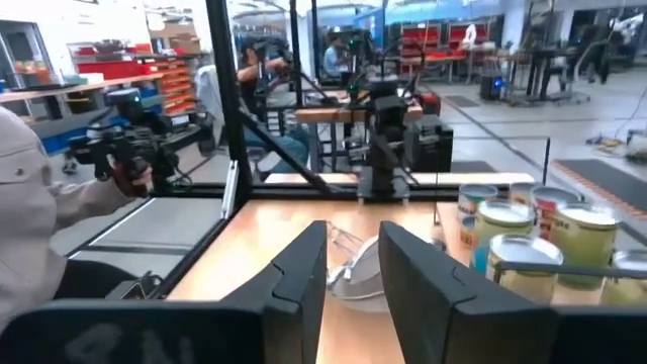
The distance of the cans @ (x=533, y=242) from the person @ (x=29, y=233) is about 2.9 feet.
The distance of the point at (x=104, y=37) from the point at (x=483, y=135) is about 14.6 feet.
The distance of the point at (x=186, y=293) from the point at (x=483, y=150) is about 10.8 feet.
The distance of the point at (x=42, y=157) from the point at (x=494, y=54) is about 17.1 feet.
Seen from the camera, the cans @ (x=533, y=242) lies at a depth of 1.2 feet.
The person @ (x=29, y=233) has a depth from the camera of 2.2 feet.
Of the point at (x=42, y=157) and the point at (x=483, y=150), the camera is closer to the point at (x=42, y=157).
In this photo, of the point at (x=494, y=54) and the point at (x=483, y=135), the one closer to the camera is the point at (x=483, y=135).
